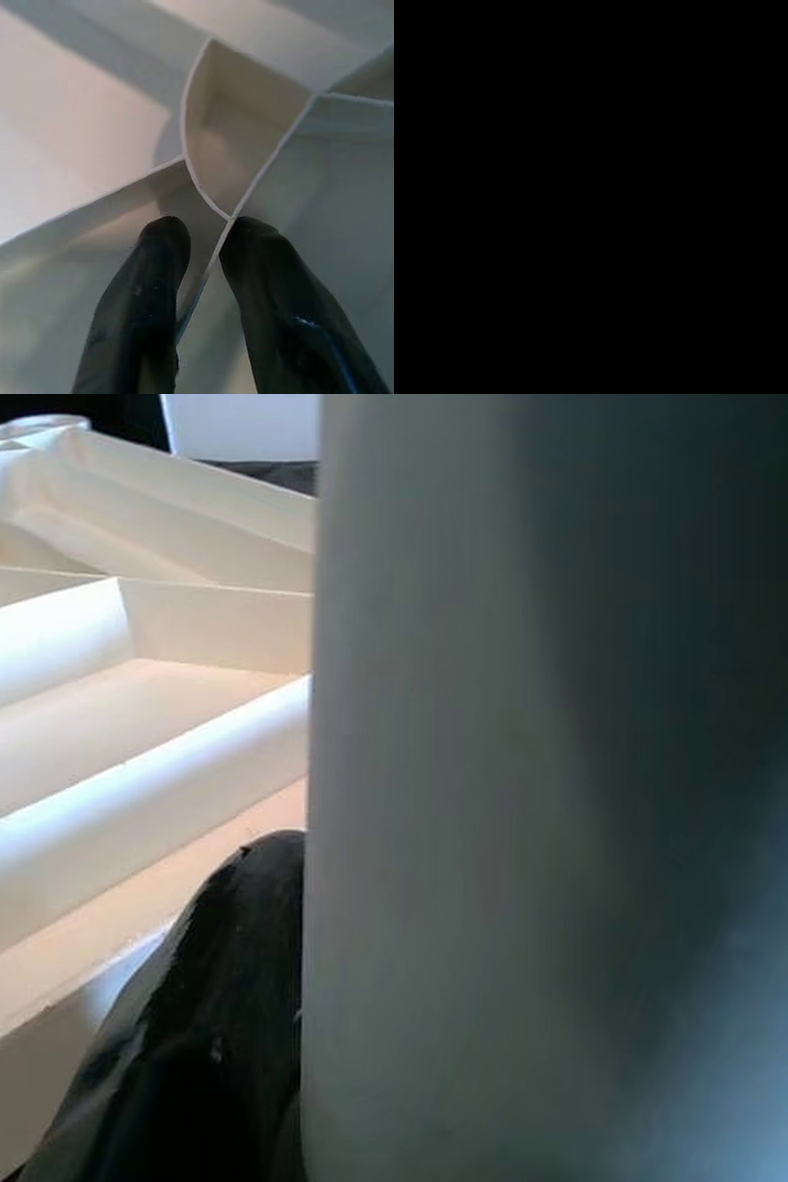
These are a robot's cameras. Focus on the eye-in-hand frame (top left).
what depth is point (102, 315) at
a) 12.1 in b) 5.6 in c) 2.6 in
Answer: c) 2.6 in
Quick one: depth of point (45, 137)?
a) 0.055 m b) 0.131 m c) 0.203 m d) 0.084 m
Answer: b) 0.131 m
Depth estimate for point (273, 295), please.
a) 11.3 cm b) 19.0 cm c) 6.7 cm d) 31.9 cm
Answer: c) 6.7 cm
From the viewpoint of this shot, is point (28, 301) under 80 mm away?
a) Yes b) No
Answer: b) No
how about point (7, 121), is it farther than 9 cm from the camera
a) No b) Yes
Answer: b) Yes
